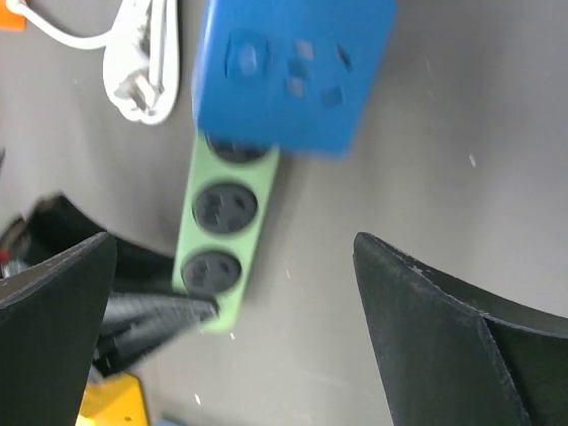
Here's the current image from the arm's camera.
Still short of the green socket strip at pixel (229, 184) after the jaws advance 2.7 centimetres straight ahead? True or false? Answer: True.
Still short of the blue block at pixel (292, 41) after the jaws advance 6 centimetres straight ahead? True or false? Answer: False.
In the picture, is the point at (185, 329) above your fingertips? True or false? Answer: False.
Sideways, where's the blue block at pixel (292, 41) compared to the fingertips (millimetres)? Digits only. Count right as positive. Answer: 19
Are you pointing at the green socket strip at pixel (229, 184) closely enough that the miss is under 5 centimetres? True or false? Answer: True.
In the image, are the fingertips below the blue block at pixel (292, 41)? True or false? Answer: True.
